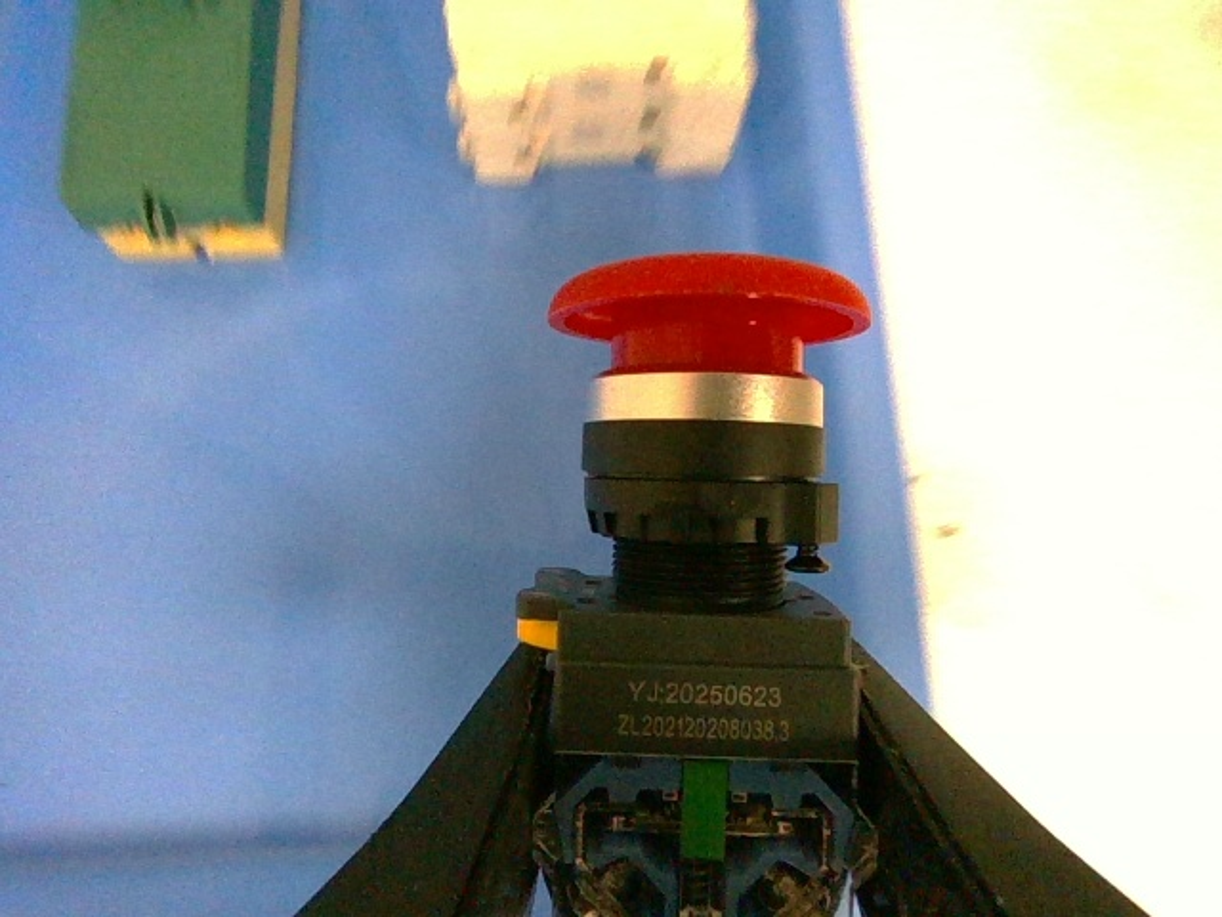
> If the arm drove the camera straight at either of the red-capped push button at x=676, y=314 or the green switch block at x=184, y=85 at the same speed, which would leave more time to stop before impact?
The green switch block
> Packing a shelf left to right in the order shown in the photo, does the green switch block at x=184, y=85 go in before or after the red-capped push button at x=676, y=314?
Before
> Compared with the spot now at the image centre, does the green switch block at x=184, y=85 slip out of the picture earlier or later when the camera turns left?
Later
